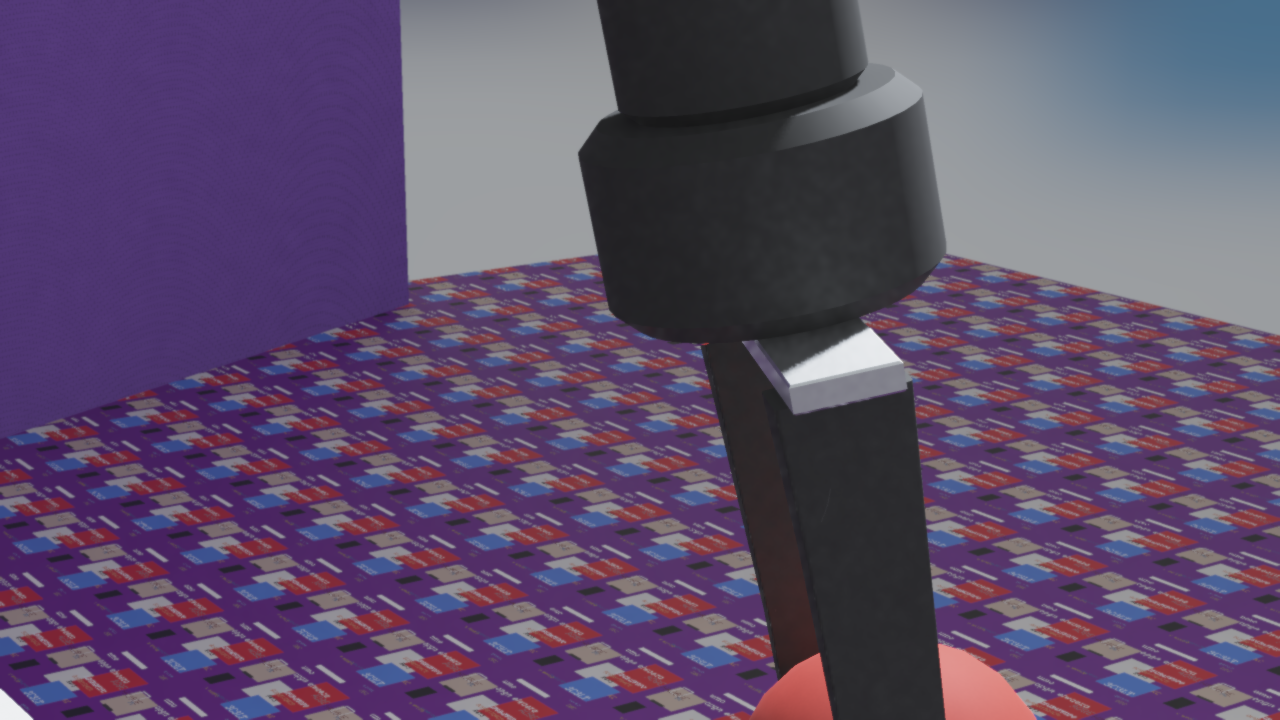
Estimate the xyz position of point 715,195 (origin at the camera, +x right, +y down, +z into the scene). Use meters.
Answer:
(0.014, -0.032, 0.440)

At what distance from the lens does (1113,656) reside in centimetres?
348.5

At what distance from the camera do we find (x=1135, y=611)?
3.672 metres

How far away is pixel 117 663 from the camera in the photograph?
3.476 m

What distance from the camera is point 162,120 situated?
4.967 metres

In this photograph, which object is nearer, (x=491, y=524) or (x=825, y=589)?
(x=825, y=589)

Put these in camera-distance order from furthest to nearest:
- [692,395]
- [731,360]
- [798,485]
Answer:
1. [692,395]
2. [731,360]
3. [798,485]

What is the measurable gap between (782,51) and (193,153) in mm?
4751

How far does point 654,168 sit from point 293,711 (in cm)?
294.5

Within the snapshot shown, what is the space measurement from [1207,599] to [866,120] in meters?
3.424

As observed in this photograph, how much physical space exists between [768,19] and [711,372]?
0.113 metres

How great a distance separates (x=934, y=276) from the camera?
6.139 meters

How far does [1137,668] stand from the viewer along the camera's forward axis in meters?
3.438

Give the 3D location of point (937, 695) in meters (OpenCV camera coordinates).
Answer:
(0.059, 0.066, 0.454)

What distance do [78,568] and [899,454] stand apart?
3621 millimetres

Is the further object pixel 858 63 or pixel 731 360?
pixel 731 360

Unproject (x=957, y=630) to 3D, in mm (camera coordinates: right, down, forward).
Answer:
(498, 424, 3594)

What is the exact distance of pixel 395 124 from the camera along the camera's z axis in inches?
224.43

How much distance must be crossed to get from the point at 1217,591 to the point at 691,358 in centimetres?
177.6

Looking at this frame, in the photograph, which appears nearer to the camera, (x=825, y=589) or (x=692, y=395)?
(x=825, y=589)

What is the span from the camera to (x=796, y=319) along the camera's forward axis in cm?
44.6

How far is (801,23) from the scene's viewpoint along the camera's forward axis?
44.3cm

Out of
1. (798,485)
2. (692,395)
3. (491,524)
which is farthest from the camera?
(692,395)
